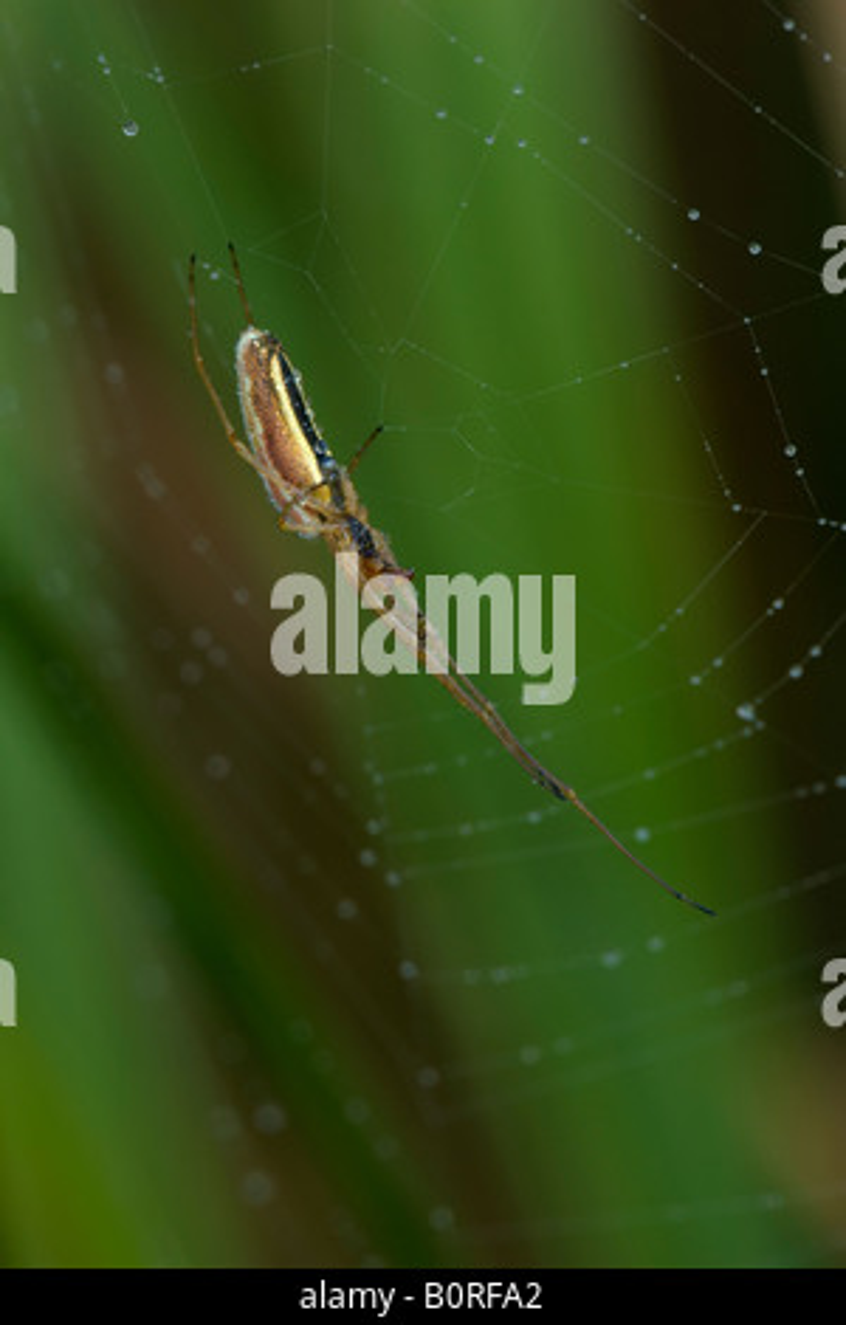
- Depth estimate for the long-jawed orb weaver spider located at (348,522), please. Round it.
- 8 cm
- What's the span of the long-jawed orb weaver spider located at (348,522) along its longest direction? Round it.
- 3 cm
